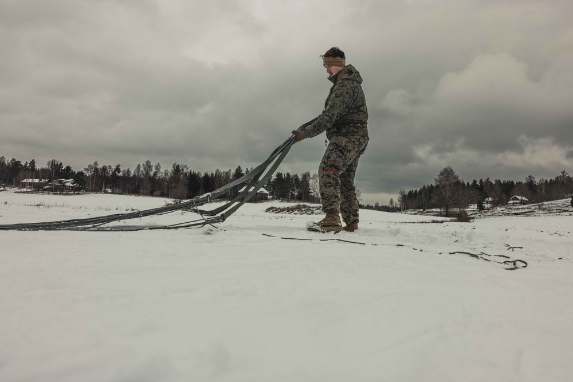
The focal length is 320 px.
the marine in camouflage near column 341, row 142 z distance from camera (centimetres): 302
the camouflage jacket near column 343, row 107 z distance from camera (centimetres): 300
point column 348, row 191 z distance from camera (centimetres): 353
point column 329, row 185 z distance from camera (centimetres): 295
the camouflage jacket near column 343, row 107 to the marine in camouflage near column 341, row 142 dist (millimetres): 327
